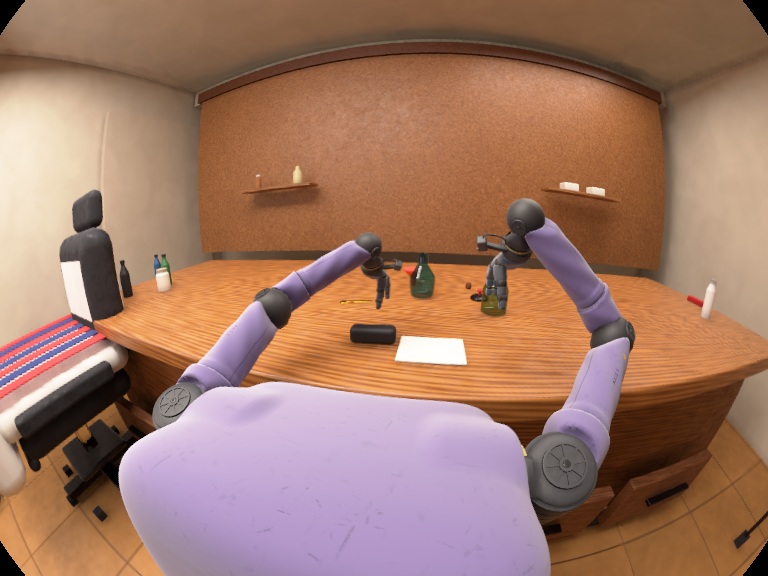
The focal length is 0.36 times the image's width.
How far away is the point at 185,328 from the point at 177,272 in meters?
1.337

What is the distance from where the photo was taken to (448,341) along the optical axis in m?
0.758

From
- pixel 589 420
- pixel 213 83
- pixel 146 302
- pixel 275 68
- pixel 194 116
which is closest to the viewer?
pixel 589 420

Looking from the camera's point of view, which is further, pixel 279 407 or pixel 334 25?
pixel 334 25

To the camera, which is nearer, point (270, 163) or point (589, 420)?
point (589, 420)

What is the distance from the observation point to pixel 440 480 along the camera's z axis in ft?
0.604

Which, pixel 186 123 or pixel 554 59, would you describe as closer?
pixel 554 59

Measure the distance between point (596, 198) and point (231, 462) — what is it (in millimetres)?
2505

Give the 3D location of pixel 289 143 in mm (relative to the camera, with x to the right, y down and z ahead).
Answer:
(-835, -1277, 2124)

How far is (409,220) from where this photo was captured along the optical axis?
7.036ft

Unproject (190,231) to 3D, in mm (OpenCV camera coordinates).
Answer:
(-2289, -668, 2680)

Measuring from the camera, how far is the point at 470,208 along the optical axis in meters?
2.032

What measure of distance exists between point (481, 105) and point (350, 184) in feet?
4.145

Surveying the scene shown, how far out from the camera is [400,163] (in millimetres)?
2030

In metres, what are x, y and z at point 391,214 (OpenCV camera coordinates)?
(0.060, -0.586, 2.156)

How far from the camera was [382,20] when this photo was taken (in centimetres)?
154.5

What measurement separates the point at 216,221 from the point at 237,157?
0.697 meters

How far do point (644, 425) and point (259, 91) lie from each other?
11.587 feet

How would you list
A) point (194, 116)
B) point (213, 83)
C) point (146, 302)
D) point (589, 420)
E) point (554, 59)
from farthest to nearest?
point (194, 116) > point (213, 83) > point (554, 59) > point (146, 302) > point (589, 420)

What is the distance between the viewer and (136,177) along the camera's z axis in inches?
70.45

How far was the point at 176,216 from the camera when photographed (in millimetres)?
2430

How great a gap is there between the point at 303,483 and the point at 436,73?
2.517 metres

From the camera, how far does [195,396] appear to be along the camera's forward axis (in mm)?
316
